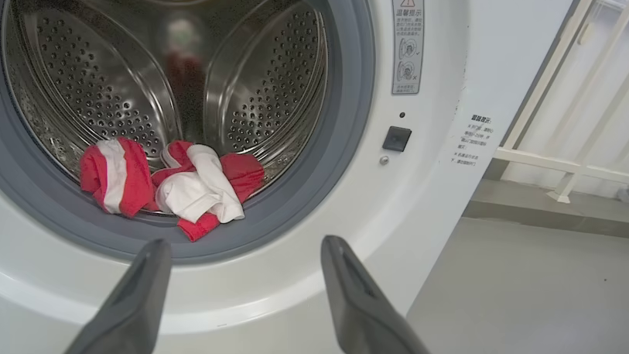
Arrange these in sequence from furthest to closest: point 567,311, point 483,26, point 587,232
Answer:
1. point 587,232
2. point 567,311
3. point 483,26

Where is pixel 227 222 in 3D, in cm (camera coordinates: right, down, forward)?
(-8.6, 4.6, 36.9)

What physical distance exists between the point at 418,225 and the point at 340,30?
0.189m

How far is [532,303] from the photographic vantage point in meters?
1.091

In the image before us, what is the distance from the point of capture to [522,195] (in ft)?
4.766

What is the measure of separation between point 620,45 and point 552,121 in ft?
0.973

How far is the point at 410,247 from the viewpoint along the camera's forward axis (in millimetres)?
379

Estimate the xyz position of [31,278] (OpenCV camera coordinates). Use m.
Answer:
(-0.271, 0.097, 0.318)

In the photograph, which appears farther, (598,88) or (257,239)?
(598,88)

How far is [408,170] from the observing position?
1.175 feet

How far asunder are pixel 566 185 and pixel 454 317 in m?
0.860

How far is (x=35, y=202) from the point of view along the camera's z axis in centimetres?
28.8

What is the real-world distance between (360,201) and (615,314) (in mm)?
1174

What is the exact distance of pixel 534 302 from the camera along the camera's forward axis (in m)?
1.095

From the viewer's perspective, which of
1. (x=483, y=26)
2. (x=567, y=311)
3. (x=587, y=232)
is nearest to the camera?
(x=483, y=26)

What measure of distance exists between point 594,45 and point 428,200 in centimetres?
133.9

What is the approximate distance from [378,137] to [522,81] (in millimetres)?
113

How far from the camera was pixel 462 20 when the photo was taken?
295 millimetres

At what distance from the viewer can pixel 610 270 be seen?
4.397 feet

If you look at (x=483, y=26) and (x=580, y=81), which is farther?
(x=580, y=81)

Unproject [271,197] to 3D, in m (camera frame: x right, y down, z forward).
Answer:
(-0.043, 0.021, 0.374)

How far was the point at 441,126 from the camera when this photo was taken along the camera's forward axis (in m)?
0.337

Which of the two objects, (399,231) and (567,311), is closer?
(399,231)
